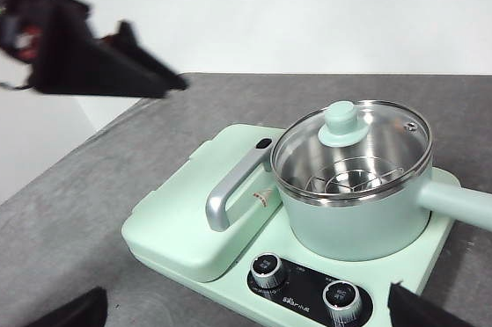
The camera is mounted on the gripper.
How far to the side of the end effector does the lid @ column 351, row 149 lie (centimetres)?
=> right: 10.3cm
fingertips to the lid @ column 351, row 149, forward component along the approach axis only (centimetres)?
=> 28.2cm
